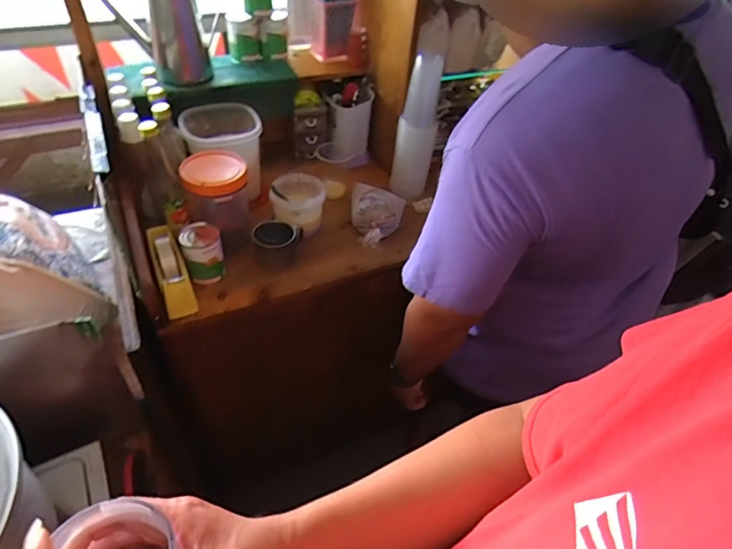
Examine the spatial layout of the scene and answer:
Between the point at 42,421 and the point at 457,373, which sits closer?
the point at 42,421

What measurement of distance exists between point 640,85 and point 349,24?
94.5 cm

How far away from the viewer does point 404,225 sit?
1.15m

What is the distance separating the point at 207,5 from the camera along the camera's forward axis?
117.9 centimetres

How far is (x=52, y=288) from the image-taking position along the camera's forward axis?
0.81 metres

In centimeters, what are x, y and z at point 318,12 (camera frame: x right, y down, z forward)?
(-12.2, -67.6, 124.1)

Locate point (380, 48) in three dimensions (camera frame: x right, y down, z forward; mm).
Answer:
(37, -572, 1218)

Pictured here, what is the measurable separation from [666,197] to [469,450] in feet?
1.58

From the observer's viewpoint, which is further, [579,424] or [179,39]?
[179,39]

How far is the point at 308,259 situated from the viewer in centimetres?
103.2

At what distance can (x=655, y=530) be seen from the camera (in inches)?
7.77

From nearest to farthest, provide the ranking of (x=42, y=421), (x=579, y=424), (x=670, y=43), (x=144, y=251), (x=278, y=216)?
(x=579, y=424) < (x=670, y=43) < (x=42, y=421) < (x=144, y=251) < (x=278, y=216)

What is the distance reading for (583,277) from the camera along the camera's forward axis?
2.254 ft

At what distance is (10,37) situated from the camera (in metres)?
2.24

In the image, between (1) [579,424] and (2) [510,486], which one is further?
(2) [510,486]

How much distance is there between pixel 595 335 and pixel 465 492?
1.795 ft

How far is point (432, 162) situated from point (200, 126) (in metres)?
0.59

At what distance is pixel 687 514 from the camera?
0.19 metres

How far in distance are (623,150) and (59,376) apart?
0.87m

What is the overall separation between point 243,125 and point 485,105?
75.8cm

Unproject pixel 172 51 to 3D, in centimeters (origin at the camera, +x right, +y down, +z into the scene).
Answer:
(-44.2, -51.1, 110.1)

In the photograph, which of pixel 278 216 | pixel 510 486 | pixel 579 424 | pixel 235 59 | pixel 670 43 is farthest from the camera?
pixel 235 59

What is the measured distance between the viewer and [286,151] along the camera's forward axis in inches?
51.32
